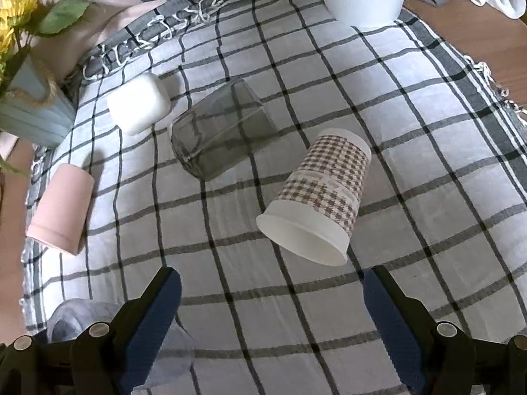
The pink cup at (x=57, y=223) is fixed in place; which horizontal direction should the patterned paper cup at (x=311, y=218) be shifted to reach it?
Left.
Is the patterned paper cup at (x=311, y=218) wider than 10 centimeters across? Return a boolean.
False
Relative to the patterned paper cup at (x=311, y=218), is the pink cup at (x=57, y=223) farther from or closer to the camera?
Farther.
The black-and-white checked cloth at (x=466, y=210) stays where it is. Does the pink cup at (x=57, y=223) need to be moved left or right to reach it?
Right.
